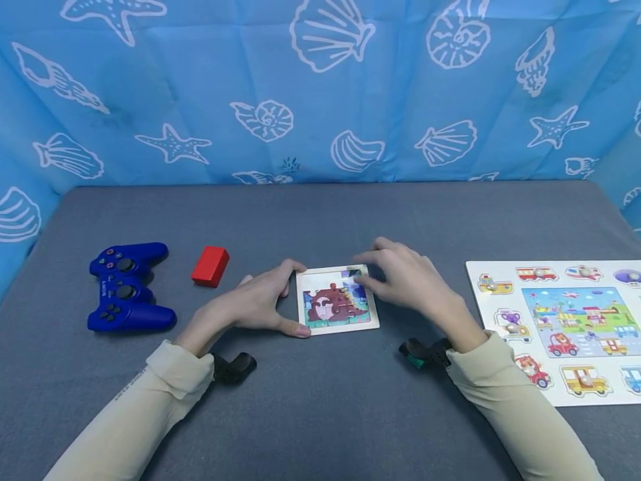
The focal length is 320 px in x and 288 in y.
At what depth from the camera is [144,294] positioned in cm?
44.4

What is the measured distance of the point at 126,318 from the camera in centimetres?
42.0

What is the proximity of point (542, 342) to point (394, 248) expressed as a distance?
249 millimetres

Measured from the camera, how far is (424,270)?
36.3cm

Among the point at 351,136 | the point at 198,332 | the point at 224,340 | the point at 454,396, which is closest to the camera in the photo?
the point at 198,332

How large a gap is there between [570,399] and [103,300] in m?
0.606

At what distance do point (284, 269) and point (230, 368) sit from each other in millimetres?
148

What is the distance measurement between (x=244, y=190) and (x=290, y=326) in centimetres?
31.1

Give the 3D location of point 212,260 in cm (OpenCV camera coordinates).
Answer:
(-15.7, 3.3, 47.8)

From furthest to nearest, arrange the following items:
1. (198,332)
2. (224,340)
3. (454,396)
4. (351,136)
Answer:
(351,136), (224,340), (454,396), (198,332)

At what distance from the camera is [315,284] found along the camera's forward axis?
1.564ft

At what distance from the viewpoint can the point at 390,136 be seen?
0.503 metres

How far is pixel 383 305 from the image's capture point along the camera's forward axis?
17.54 inches

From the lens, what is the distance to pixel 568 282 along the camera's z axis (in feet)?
1.495

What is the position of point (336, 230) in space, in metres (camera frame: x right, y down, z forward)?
(0.028, -0.020, 0.532)

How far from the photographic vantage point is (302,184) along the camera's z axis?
2.011ft

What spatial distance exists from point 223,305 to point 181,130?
12.27 inches

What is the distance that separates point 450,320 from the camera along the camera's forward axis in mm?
329

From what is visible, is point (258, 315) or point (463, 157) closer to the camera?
point (258, 315)

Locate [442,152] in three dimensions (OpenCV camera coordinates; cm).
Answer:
(20.9, -16.7, 52.6)

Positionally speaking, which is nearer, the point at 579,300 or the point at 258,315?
the point at 258,315

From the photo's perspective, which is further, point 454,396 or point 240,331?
point 240,331

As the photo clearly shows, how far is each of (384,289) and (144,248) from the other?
34.7cm
